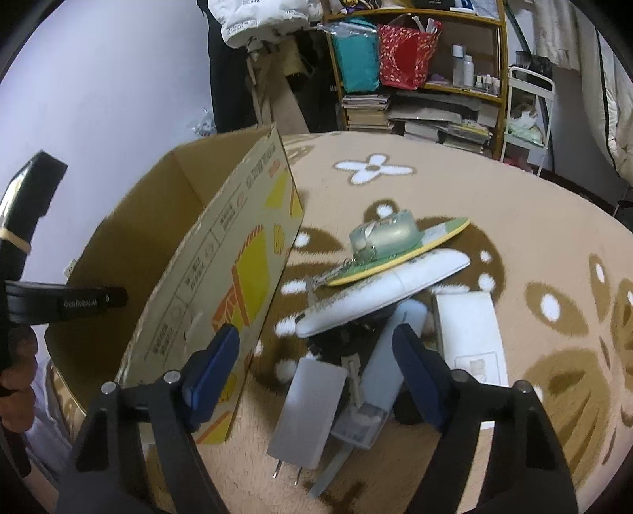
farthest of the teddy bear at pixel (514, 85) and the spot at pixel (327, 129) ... not in frame
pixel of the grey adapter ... (309, 414)
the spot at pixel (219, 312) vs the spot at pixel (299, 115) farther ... the spot at pixel (299, 115)
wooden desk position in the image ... wooden desk not visible
